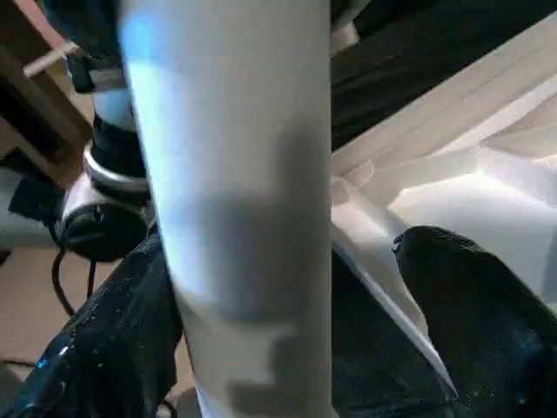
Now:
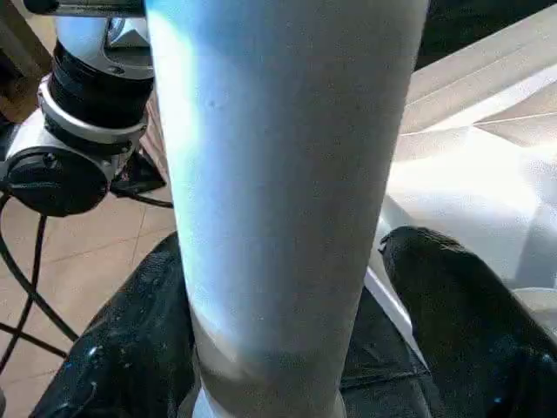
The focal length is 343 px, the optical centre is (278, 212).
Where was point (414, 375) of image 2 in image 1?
[447, 403]
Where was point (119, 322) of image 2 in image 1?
on the gripper
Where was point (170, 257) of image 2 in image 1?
on the gripper
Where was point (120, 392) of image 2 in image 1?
on the gripper
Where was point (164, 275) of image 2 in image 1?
on the gripper
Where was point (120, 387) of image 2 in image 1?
on the gripper
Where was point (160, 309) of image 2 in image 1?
on the gripper
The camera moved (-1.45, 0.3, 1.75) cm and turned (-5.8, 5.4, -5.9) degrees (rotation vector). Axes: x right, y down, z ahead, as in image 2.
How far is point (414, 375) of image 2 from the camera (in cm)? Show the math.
Match in image 1: (447, 403)
Lens distortion: small
With the camera's turn undone = (447, 403) rotated by (5.8, -5.4, 5.9) degrees = (385, 367)
Parallax in x = 385 - 414 = -29 px
Pixels from centre = 385 - 278 = 107 px
Depth = (focal length * move right - pixels from centre * move ahead) / parallax = (343 * (-1.45) - 107 * 1.75) / (-29) = (-497.35 - 187.25) / (-29) = -684.6 / (-29) = 23.6 cm
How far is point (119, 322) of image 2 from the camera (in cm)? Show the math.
Match in image 1: it moves with the camera, so can't triangulate
Depth ~ 6.2 cm
